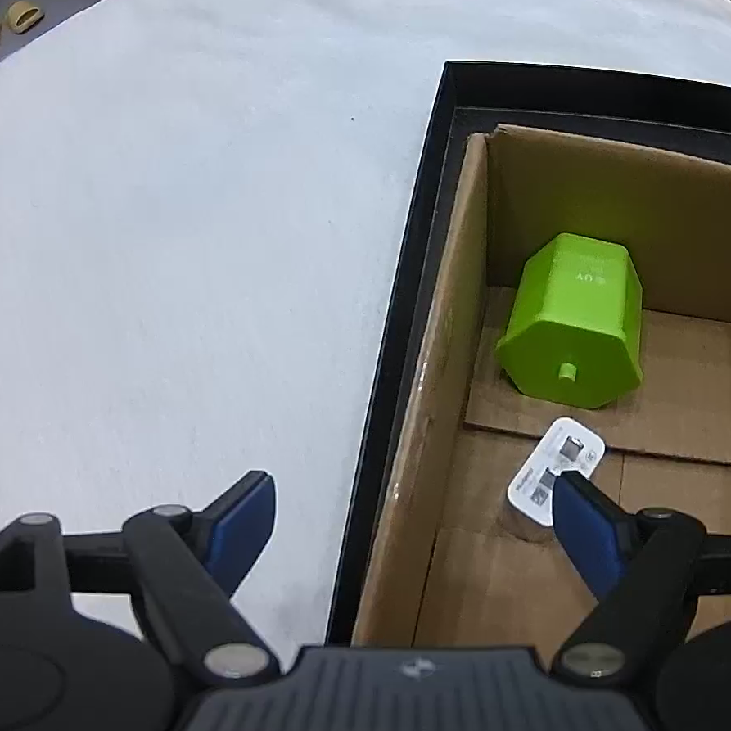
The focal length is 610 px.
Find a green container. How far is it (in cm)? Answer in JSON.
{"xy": [570, 347], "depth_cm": 21.2}
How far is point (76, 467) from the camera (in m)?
0.262
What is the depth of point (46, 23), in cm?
137.5
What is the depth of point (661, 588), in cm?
7.4
